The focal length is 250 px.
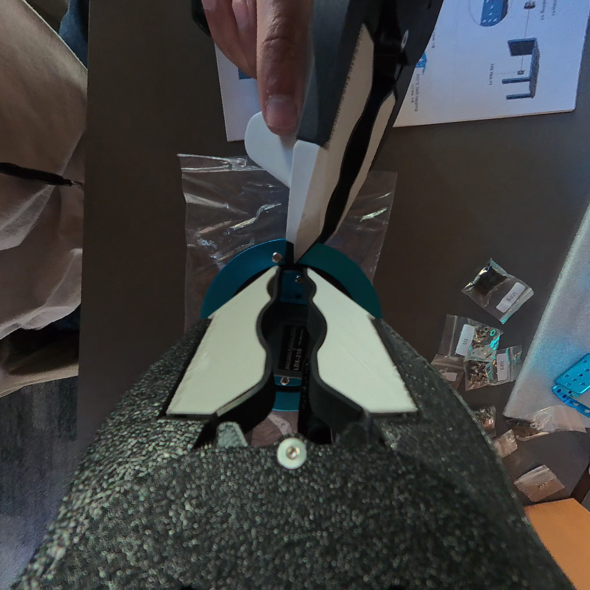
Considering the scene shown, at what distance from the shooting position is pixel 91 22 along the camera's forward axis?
0.182 m

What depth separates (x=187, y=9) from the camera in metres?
0.181

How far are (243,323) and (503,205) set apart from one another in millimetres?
257

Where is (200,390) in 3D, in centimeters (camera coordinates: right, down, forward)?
(-2.6, 2.6, 6.9)

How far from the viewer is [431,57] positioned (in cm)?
19.2

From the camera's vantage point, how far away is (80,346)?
0.784 ft

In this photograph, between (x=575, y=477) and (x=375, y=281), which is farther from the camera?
(x=575, y=477)

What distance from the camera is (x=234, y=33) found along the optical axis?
122 millimetres

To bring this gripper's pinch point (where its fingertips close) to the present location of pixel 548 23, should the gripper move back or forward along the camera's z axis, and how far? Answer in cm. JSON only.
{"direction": "forward", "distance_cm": 3.6}

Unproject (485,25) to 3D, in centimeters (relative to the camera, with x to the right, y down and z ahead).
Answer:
(14.5, -20.4, 18.8)

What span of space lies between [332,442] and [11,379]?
46.8 centimetres

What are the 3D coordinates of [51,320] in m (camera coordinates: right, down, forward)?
(-0.348, 0.036, 0.354)

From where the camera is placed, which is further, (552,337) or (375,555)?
(552,337)

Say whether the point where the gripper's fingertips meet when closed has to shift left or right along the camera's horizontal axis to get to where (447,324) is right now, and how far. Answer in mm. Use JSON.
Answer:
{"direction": "right", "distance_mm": 151}

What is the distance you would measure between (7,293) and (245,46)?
334mm

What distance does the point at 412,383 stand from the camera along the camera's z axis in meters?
0.070

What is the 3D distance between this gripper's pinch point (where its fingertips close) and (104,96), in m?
0.207

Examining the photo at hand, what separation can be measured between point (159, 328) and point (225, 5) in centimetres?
22.8

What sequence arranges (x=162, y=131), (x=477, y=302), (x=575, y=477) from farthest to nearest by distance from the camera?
(x=575, y=477) > (x=477, y=302) > (x=162, y=131)

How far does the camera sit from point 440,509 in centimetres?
4.4

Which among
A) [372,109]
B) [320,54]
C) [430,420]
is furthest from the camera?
[372,109]

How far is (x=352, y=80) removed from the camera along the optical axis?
9.8cm

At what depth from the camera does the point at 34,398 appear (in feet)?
3.588

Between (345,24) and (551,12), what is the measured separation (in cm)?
24.0

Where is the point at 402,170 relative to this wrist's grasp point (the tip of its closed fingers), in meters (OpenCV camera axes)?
(0.092, -0.091, 0.059)

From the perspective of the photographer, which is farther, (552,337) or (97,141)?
(552,337)

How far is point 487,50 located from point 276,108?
206 mm
